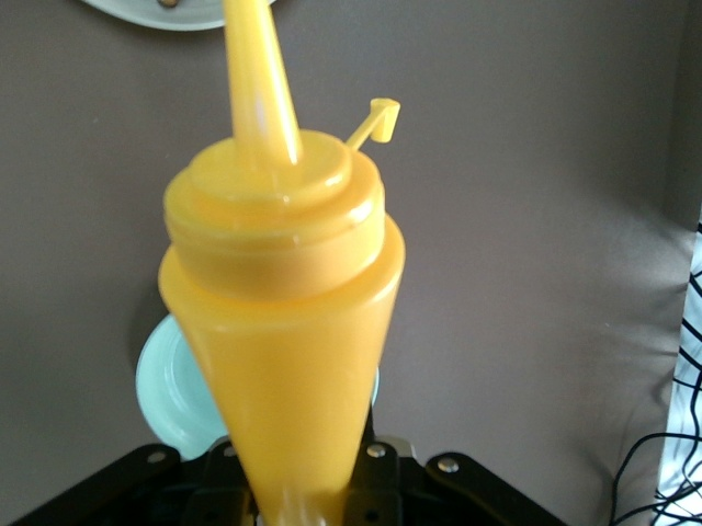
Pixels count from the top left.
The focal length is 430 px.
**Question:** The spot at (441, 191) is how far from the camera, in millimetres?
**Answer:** 339 mm

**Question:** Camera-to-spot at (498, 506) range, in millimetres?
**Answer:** 94 mm

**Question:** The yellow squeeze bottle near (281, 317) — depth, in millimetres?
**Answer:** 75 mm

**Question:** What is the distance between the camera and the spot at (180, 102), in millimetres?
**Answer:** 286 mm

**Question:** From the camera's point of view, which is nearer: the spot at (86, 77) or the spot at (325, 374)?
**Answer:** the spot at (325, 374)

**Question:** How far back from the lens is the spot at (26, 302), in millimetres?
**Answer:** 323 mm

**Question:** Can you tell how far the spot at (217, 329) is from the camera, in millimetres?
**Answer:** 75 mm

